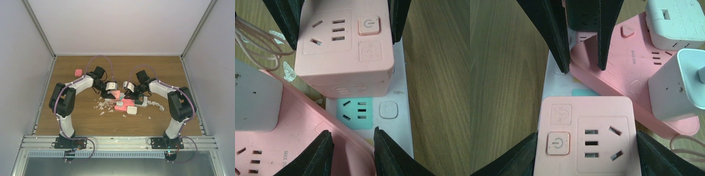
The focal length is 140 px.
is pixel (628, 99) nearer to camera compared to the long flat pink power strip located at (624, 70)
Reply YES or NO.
YES.

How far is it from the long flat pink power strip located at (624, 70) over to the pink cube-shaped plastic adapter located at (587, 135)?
77 millimeters.

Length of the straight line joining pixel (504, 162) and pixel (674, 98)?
104 millimeters.

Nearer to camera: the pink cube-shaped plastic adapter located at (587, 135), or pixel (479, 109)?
The pink cube-shaped plastic adapter located at (587, 135).

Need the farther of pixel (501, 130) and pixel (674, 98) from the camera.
Pixel (501, 130).

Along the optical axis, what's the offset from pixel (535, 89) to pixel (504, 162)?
-131 millimeters.

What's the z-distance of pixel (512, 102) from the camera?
184 millimeters.

